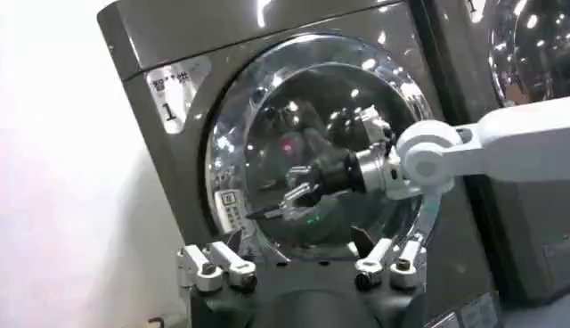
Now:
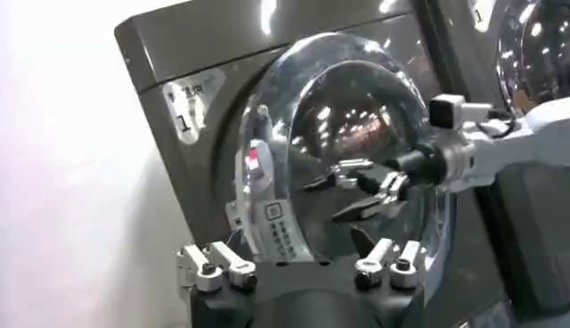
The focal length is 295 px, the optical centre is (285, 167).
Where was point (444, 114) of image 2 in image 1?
moved
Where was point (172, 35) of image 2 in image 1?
[157, 21]
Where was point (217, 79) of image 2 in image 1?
[203, 68]
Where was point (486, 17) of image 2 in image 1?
[480, 8]
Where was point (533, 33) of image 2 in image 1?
[529, 25]
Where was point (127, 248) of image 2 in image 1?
[119, 239]
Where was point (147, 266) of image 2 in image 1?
[139, 258]
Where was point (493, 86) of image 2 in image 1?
[485, 80]
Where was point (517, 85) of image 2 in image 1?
[510, 78]
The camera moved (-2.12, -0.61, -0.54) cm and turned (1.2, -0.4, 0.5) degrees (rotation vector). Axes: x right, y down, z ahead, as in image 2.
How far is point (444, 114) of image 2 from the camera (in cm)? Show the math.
In image 1: it moved, so can't triangulate
Estimated depth ≈ 42.5 cm
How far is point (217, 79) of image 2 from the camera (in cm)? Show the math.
In image 1: (203, 68)
Lens distortion: small
With the camera's turn undone = (203, 68) rotated by (-1.2, 0.4, -0.5) degrees = (205, 76)
Disparity in x = 205 − 217 = -12 px
Pixels from centre = 205 − 285 = -80 px
Depth = (focal length × move right − pixels from centre × move ahead) ÷ disparity = (295 × (-2.12) − (-80) × (-0.54)) ÷ (-12) = (-625.4 − 43.2) ÷ (-12) = -668.6 ÷ (-12) = 55.7 cm
